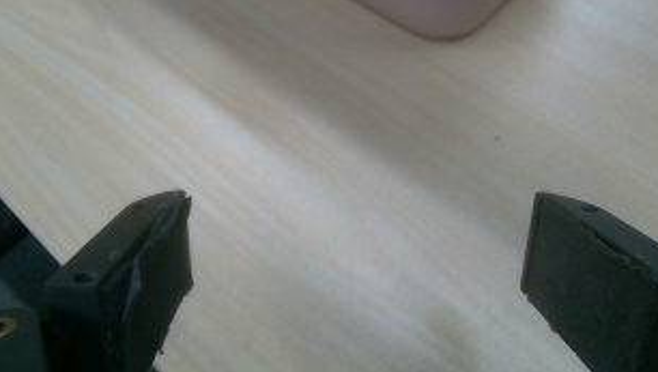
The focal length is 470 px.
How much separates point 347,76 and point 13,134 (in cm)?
12.0

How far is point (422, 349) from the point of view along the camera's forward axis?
128mm

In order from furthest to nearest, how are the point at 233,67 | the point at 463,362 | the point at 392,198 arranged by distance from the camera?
the point at 233,67
the point at 392,198
the point at 463,362

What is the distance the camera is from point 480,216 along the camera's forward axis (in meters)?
0.146

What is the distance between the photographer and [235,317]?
0.131m

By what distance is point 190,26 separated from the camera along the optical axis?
0.604 ft

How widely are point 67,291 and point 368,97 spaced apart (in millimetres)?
126

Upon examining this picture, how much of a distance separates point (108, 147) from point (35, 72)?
5.0 centimetres

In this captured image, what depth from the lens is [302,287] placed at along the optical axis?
0.136 meters

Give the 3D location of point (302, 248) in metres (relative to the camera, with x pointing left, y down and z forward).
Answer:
(0.008, 0.019, 0.141)

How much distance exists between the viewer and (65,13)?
0.188m

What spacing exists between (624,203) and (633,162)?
16 millimetres

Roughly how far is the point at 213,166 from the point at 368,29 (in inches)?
3.24

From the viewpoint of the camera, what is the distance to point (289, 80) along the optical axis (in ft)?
0.562

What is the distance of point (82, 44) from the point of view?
0.180m

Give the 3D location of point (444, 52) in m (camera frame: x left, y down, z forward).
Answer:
(-0.043, -0.050, 0.178)

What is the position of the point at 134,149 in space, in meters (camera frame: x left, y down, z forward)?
(0.067, -0.013, 0.157)

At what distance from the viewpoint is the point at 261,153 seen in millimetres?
157

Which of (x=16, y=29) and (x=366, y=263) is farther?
(x=16, y=29)

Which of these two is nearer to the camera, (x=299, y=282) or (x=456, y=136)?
(x=299, y=282)

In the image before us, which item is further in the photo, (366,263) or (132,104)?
(132,104)

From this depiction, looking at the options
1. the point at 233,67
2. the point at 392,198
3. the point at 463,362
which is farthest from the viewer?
the point at 233,67
